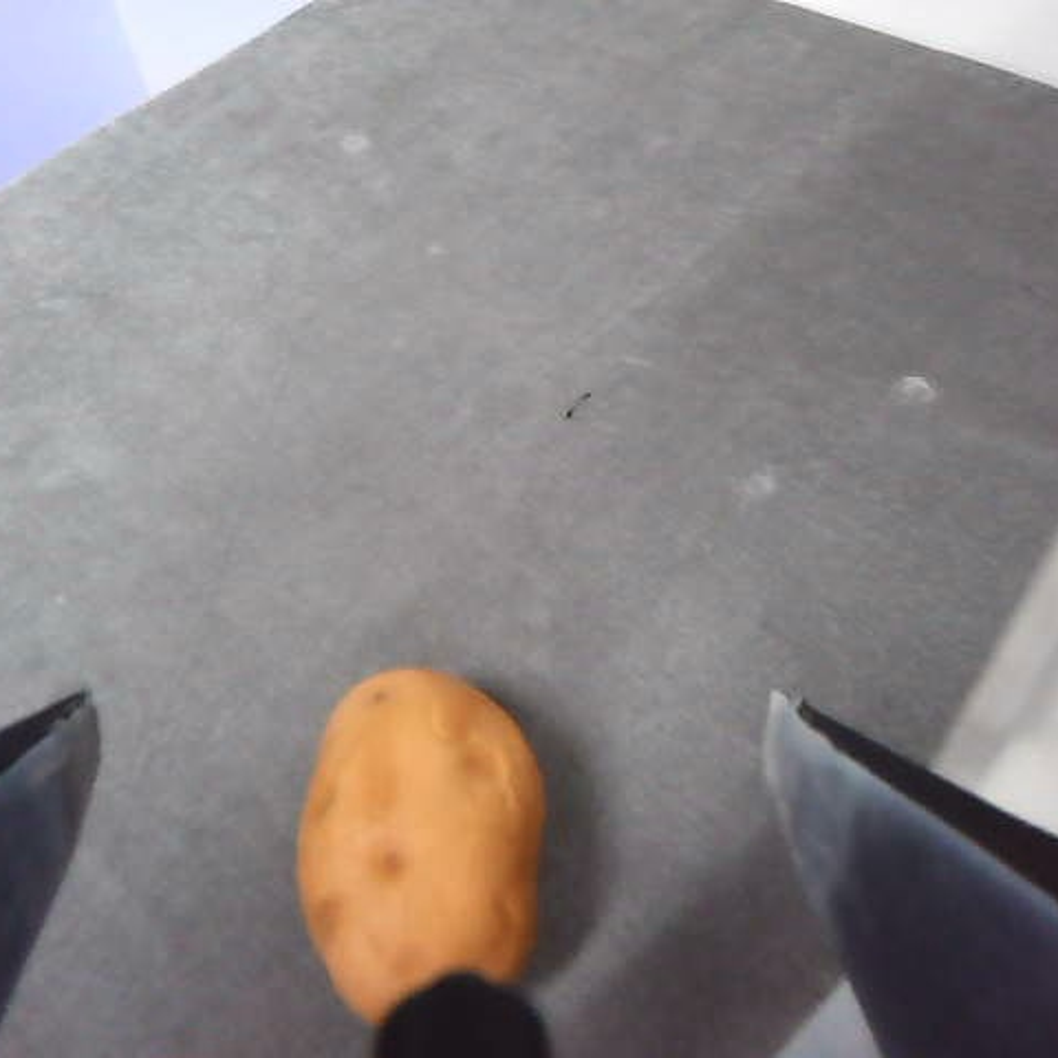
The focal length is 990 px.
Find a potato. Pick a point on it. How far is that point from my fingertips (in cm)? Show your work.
Where the fingertips would meet: pixel (448, 717), depth ~ 13.4 cm
Potato: pixel (422, 840), depth ~ 23.5 cm
Forward = object depth - fingertip depth = 23.5 - 13.4 = 10.1 cm
Right of the fingertips ~ -0.6 cm
Down from the fingertips ~ 4.9 cm
Straight-line distance = sqrt(forward**2 + right**2 + down**2) = sqrt(10.1**2 + (-0.6)**2 + 4.9**2) = 11.2 cm
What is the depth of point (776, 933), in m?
0.253
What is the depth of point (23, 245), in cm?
46.9
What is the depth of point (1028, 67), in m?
0.460
